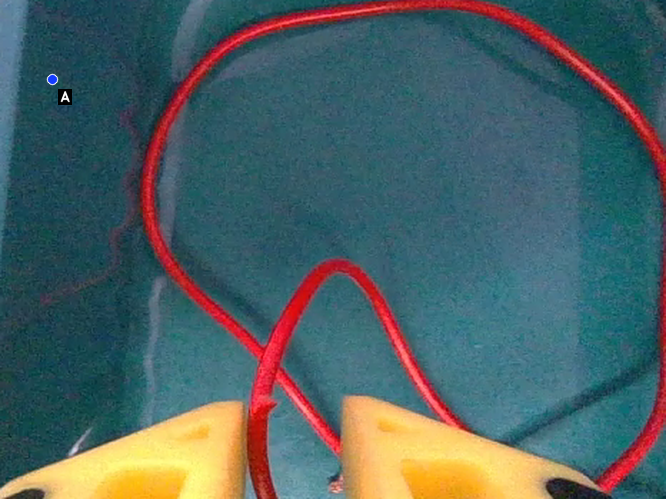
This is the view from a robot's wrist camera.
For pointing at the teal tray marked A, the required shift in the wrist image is up.
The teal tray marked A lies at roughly 10.3 centimeters from the camera.
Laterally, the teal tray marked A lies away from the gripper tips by 4.5 centimeters to the left.
